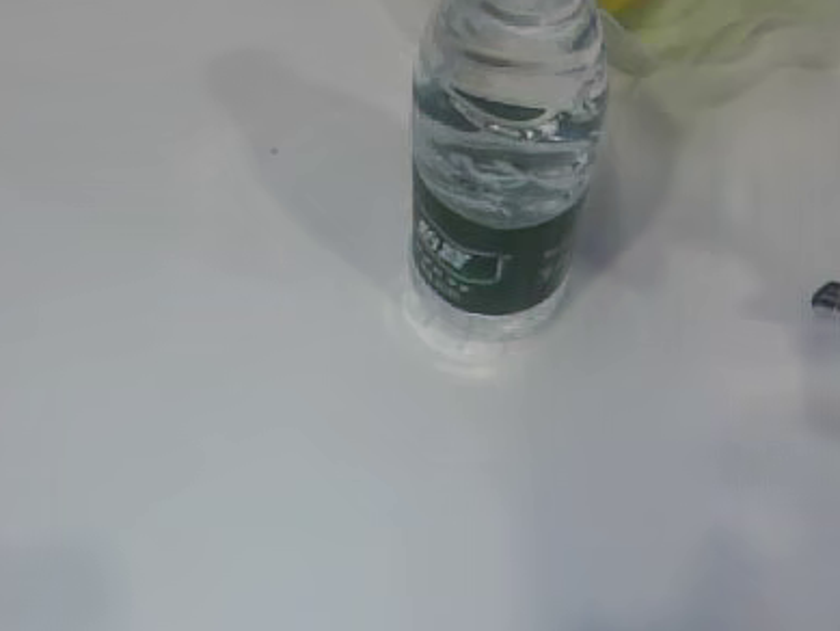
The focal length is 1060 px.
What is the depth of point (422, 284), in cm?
38.1
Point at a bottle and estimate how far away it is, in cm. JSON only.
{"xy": [512, 55], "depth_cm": 28.0}
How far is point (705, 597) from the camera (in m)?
0.380
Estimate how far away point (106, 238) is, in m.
0.396
